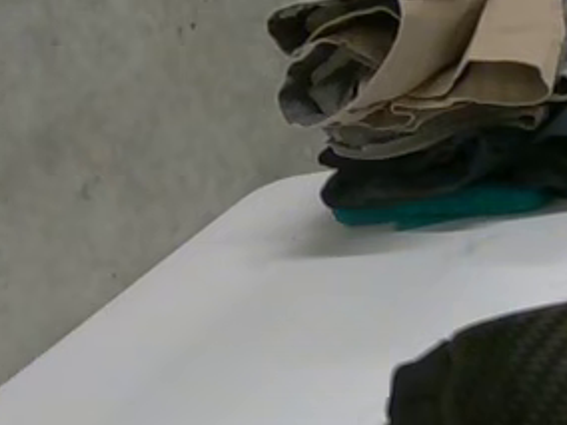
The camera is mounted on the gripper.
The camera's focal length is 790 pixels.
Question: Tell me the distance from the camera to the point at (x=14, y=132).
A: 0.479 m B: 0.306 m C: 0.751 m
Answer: C

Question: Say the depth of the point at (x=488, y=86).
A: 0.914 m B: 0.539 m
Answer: B

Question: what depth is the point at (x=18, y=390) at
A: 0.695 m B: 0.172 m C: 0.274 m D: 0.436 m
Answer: A

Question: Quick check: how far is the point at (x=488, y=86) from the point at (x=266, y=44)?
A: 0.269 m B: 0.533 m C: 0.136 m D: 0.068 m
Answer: B

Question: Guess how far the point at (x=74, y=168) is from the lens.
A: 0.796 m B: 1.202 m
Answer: A

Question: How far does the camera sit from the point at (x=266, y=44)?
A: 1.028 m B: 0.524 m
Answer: A

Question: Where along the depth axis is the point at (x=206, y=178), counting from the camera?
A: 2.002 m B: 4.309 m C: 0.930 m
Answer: C

